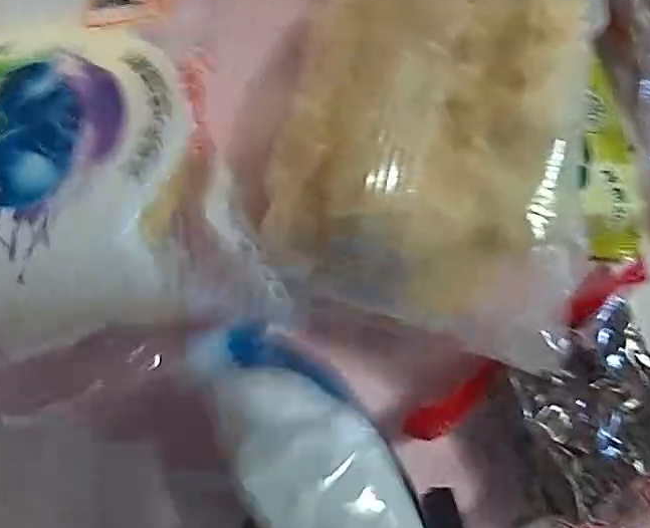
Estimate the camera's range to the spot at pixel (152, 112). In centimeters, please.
Roughly 11.0 cm from the viewpoint.
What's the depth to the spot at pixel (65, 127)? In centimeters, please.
It's about 10.5 cm away.
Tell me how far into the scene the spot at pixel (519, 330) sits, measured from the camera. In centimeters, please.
The depth is 12.6 cm.
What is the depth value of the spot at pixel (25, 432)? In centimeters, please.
Approximately 12.6 cm.
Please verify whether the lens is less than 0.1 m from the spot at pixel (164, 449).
No.
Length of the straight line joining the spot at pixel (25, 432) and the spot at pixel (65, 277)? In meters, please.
They're about 0.046 m apart.
